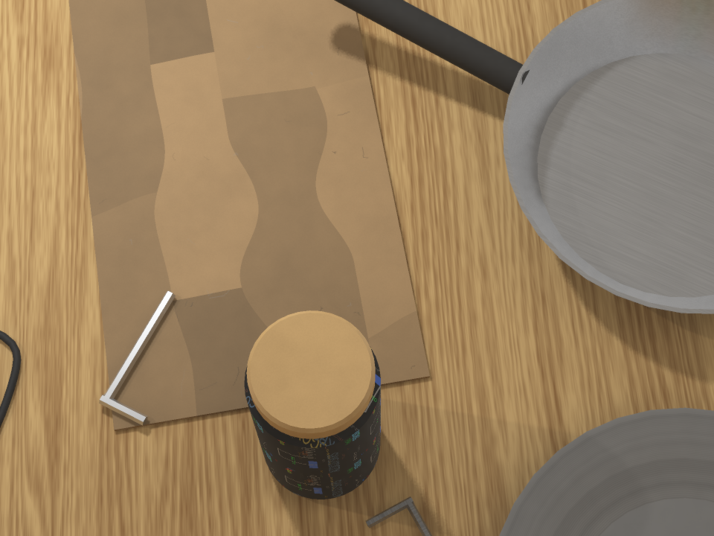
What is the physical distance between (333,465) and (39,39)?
1.344 feet

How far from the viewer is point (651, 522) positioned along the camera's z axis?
81.7 centimetres

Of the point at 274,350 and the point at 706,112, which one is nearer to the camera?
the point at 274,350

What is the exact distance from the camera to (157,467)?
838mm

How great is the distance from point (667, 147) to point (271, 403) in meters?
0.372

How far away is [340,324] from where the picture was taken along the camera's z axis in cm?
71.2

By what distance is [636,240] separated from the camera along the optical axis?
88.9 cm

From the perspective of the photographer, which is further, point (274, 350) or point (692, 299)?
point (692, 299)

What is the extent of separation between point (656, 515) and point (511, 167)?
0.778 feet

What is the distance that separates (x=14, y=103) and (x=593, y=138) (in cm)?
40.7

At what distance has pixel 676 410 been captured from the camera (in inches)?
32.47

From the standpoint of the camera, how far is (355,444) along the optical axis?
0.731m

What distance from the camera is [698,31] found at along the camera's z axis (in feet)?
3.054

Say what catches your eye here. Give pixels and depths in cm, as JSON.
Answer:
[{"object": "hex key", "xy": [131, 361], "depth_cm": 85.6}]

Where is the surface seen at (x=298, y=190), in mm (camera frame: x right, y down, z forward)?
(-40, -52, 908)

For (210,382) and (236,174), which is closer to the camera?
(210,382)

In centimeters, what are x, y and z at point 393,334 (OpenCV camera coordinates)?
(2.3, 4.3, 86.7)

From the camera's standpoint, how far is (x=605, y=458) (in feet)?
2.690
